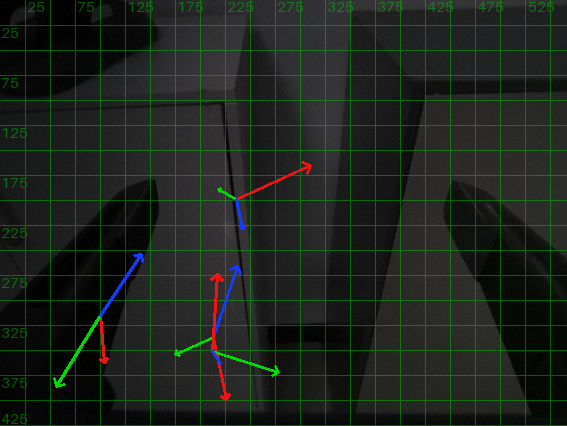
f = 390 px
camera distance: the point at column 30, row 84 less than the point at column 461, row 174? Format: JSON {"result": true}
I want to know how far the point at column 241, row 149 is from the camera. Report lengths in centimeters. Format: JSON {"result_cm": 41.4}
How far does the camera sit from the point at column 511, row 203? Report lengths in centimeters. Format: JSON {"result_cm": 48.1}
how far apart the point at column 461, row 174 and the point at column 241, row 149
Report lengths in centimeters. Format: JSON {"result_cm": 25.7}
